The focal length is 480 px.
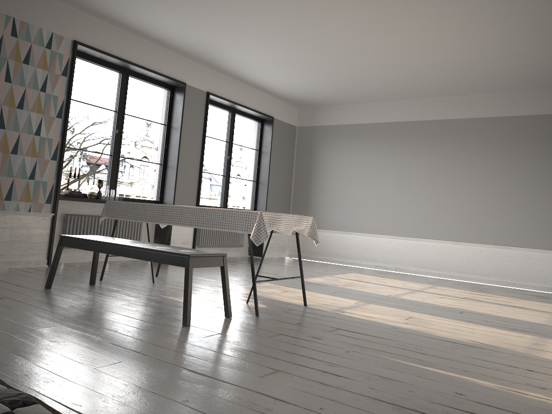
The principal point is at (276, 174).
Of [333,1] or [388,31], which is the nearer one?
[333,1]

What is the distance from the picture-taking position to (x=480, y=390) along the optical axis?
230 centimetres

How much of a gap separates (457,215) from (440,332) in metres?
4.56

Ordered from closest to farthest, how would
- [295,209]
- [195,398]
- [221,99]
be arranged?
[195,398]
[221,99]
[295,209]

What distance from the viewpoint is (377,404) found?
200cm

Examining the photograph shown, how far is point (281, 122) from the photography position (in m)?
9.21

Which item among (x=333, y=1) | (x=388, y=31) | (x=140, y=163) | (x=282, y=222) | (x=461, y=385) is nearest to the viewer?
(x=461, y=385)

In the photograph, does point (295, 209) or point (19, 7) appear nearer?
point (19, 7)

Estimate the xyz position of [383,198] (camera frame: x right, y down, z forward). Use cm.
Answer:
(191, 43, 847)

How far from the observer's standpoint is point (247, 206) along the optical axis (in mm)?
9042

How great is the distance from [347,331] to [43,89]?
4191 mm

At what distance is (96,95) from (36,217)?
38733 millimetres

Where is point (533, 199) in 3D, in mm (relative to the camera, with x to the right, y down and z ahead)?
(3865, 371, 7146)

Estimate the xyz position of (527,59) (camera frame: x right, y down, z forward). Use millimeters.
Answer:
(3195, -1459, 6060)

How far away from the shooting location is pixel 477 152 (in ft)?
25.2

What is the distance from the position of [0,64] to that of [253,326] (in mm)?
3841

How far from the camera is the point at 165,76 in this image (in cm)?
672

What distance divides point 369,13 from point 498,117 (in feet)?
11.9

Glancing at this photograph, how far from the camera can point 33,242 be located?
522 centimetres

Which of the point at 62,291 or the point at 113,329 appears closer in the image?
the point at 113,329

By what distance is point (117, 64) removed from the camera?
248 inches

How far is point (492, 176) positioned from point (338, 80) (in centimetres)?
286

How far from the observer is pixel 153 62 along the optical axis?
6593 millimetres
